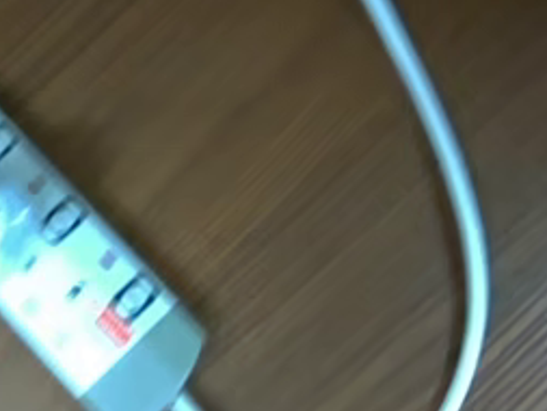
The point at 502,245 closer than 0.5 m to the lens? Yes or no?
yes
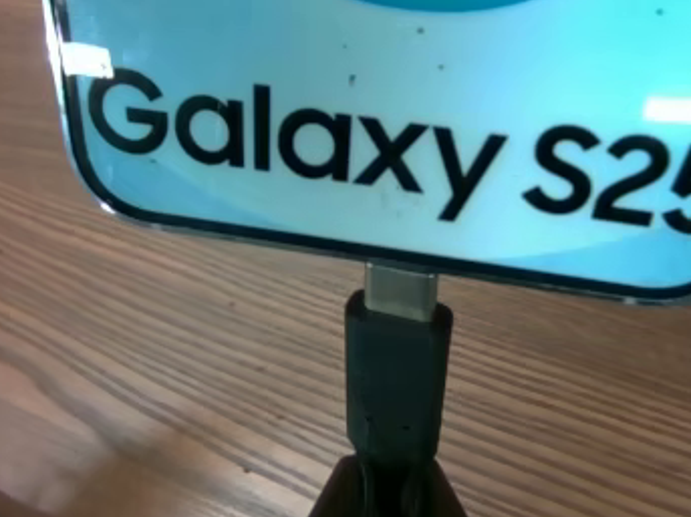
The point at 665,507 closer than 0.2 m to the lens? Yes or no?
no
